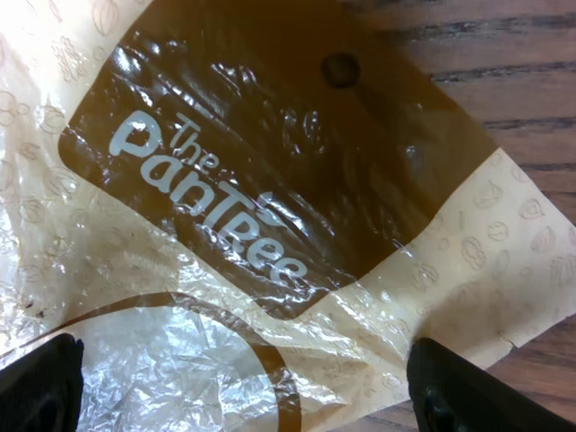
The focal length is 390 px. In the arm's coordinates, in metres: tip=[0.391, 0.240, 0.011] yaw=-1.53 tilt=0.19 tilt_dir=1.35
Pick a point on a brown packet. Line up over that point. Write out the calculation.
Brown packet: pixel (301, 205)
Where the gripper would land: (258, 340)
Offset right in the image ≈ 0.009 m
Offset up in the image ≈ 0.037 m
Image right, in the arm's axes = (cos(yaw), sin(yaw)) = (cos(-1.53), sin(-1.53)) = (0.041, -0.999)
Image up, in the arm's axes = (-sin(yaw), cos(yaw)) = (0.999, 0.041)
Move = offset right × image right + offset up × image up = 0.009 × (0.041, -0.999) + 0.037 × (0.999, 0.041) = (0.037, -0.007) m
Goal = tip + move = (0.391, 0.240) + (0.037, -0.007) = (0.428, 0.233) m
Length of the move = √(0.037² + (-0.007)²) = 0.038 m
Lined up already (within 0.02 m)? 0.038 ≥ 0.02, so no
